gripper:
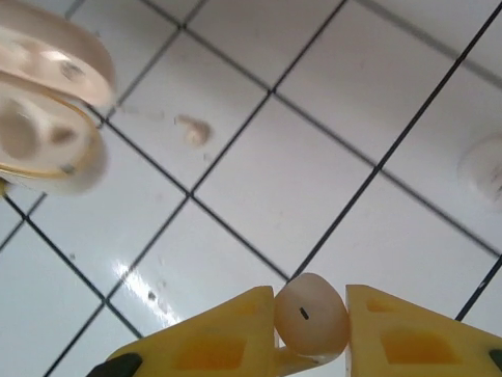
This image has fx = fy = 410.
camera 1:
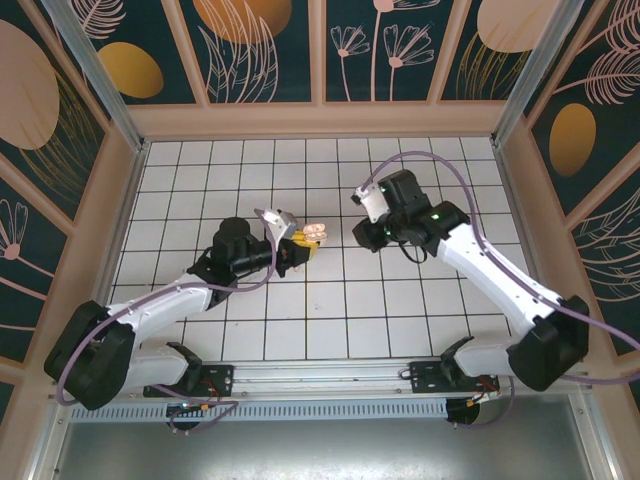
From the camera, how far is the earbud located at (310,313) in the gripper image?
8.2 cm

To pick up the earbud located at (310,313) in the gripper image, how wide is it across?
1.4 cm

